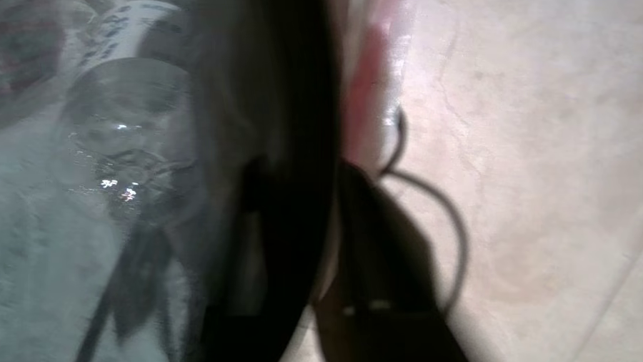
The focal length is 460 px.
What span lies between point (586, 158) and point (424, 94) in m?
0.15

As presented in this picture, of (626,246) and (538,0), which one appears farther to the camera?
(626,246)

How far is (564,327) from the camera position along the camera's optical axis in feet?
1.52

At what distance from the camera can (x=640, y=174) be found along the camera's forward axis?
42.4cm

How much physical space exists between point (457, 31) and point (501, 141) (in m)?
0.10

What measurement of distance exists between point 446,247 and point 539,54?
0.18 m

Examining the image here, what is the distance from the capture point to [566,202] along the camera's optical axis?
1.396 ft

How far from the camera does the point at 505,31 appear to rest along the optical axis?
1.239 ft

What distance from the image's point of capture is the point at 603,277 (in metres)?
0.45

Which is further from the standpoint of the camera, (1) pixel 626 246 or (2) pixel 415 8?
(1) pixel 626 246

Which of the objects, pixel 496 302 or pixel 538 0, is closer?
pixel 538 0

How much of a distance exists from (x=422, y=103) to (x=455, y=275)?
0.16m

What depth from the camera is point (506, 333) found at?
1.509 ft

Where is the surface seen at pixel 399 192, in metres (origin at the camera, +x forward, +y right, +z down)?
(0.409, 0.065, 0.010)

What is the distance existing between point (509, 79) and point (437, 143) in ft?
0.24

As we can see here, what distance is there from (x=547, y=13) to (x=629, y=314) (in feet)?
0.97

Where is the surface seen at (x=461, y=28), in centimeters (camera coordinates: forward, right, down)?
(37.4, 10.7, -11.9)

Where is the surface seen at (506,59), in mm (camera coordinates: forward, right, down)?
(385, 145, -96)

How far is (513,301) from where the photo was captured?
1.476 ft

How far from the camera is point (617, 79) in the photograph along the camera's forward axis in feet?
1.31

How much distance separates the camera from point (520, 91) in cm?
39.3
